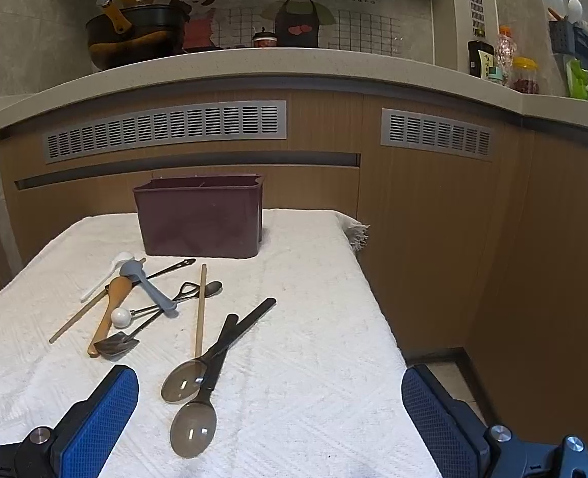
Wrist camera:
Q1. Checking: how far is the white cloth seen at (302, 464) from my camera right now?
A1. 16.8 cm, roughly.

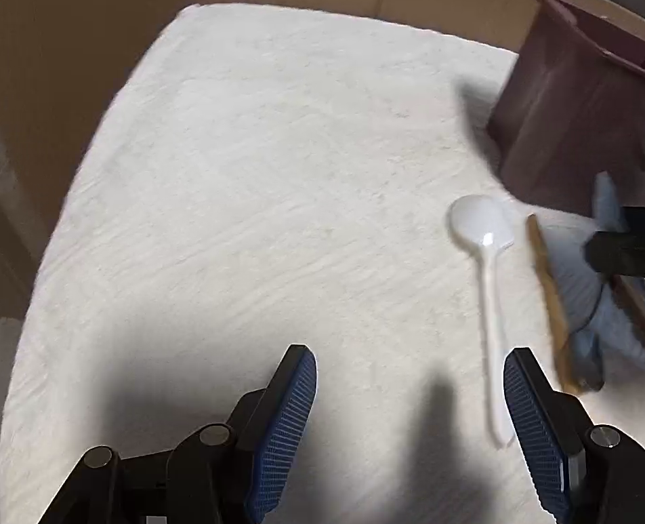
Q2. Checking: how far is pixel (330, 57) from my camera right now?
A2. 28.3 cm, roughly.

